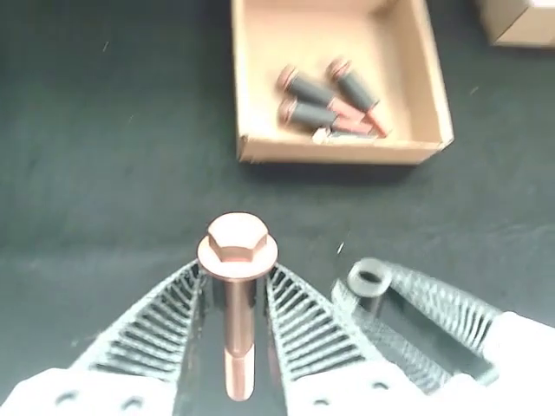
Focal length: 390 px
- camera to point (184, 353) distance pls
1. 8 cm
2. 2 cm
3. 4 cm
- 1
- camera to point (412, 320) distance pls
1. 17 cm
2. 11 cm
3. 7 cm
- 1
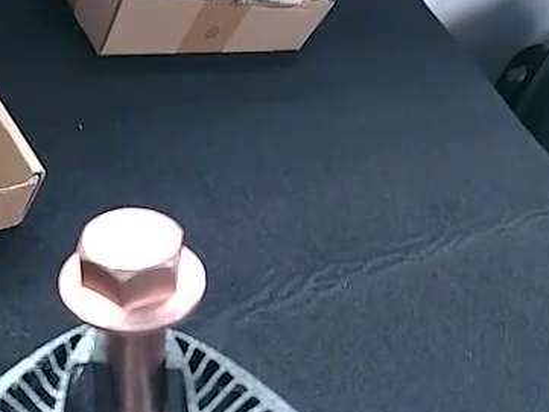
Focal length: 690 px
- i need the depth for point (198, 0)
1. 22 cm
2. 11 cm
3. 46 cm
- 3
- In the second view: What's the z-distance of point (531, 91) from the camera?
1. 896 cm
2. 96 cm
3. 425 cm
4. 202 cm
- 2
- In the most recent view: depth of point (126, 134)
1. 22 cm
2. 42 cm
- 2
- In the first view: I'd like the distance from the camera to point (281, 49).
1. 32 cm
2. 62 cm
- 1
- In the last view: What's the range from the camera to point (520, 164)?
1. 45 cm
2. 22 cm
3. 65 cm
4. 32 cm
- 3
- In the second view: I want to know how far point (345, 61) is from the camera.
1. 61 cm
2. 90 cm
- 1
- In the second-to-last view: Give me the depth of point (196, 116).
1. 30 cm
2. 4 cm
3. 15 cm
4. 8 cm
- 1
